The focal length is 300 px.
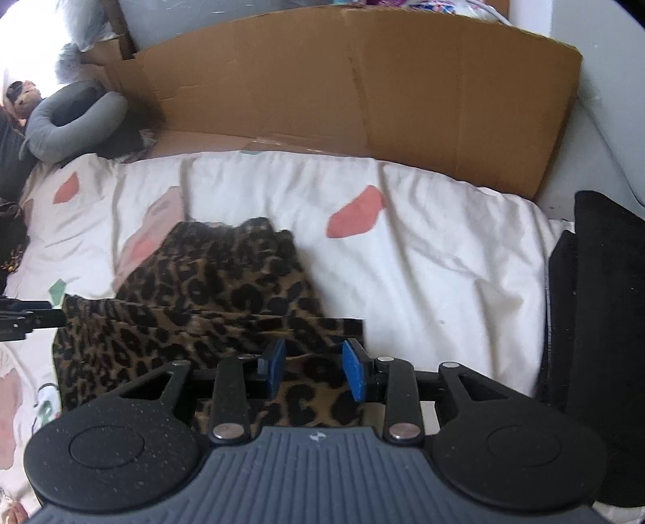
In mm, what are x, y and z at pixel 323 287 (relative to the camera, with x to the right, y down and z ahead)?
(1, 11, 264)

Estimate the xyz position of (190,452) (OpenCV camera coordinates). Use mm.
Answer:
(-26, 35, 48)

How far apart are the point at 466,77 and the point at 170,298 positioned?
33.8 centimetres

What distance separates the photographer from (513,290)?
0.743ft

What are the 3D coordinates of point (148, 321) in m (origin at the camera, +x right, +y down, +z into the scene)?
(-0.142, 0.038, 0.213)

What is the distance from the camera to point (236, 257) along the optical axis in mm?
248

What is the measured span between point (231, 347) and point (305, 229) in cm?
15.0

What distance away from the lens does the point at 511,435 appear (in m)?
0.050

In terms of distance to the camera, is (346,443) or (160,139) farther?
(160,139)

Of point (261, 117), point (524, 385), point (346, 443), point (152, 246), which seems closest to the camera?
point (346, 443)

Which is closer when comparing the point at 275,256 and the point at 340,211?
the point at 275,256

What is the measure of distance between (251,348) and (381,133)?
28.4 centimetres

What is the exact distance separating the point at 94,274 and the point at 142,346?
194 mm

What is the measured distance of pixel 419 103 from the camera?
269mm

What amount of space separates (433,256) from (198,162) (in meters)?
0.360

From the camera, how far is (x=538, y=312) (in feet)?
0.670

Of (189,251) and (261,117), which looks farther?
(261,117)

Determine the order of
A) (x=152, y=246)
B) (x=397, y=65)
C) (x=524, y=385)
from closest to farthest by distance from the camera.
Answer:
(x=524, y=385), (x=397, y=65), (x=152, y=246)

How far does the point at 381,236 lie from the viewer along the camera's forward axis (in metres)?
0.274

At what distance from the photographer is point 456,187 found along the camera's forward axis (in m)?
0.293

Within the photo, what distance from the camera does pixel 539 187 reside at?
0.889 feet

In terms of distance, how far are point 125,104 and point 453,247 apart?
2.216 feet

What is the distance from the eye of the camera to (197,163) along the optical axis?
0.406 m
